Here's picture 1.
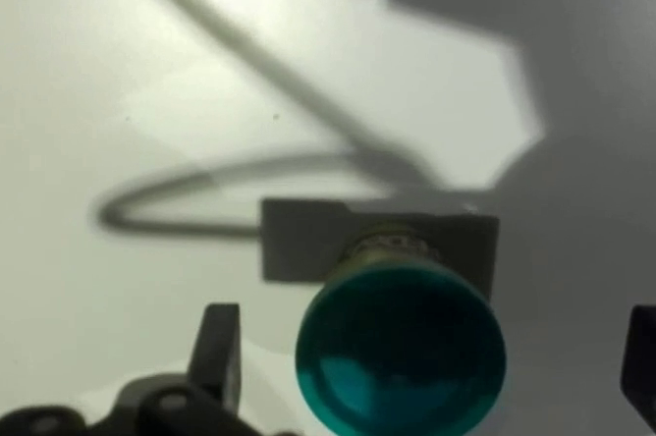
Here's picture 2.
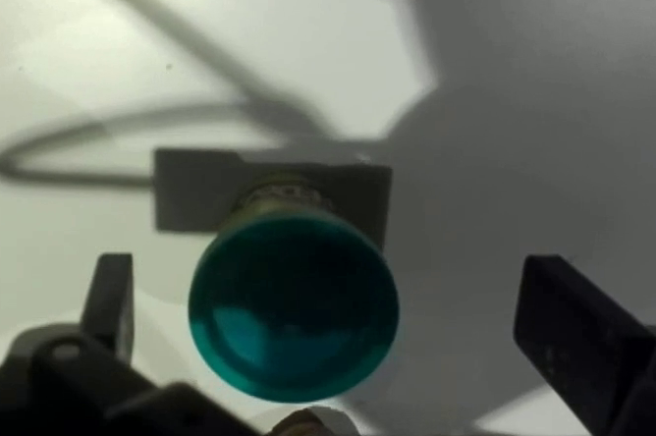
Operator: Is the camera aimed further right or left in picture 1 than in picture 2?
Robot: Left
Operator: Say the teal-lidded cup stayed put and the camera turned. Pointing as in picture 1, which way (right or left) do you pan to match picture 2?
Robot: Right
